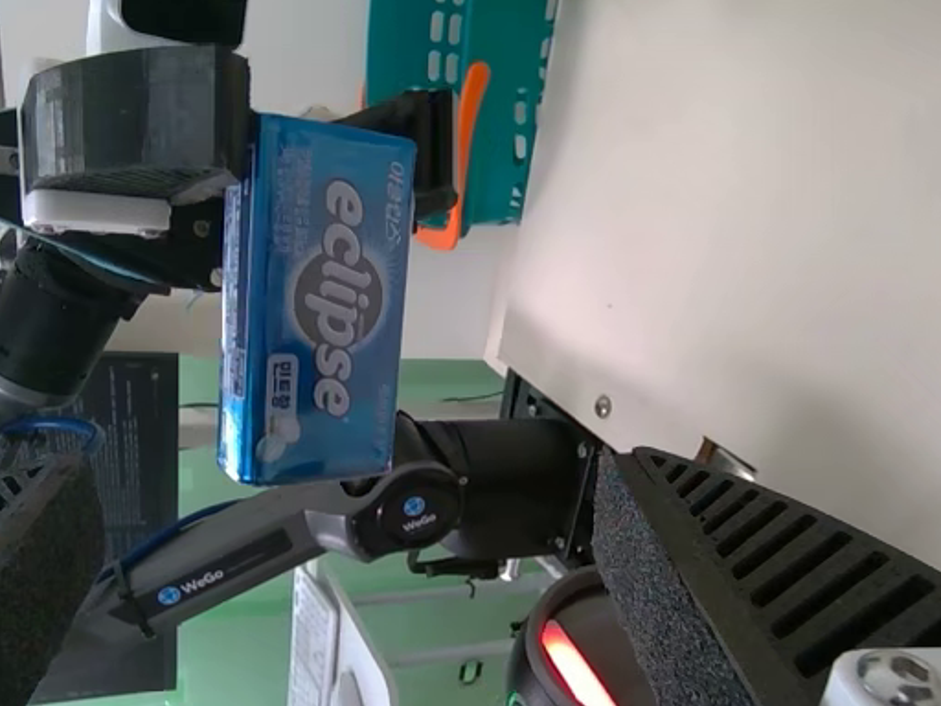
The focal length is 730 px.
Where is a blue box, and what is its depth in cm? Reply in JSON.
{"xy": [322, 214], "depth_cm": 14.9}
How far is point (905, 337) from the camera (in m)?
0.269
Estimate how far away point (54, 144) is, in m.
0.152
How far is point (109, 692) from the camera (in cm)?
104.5
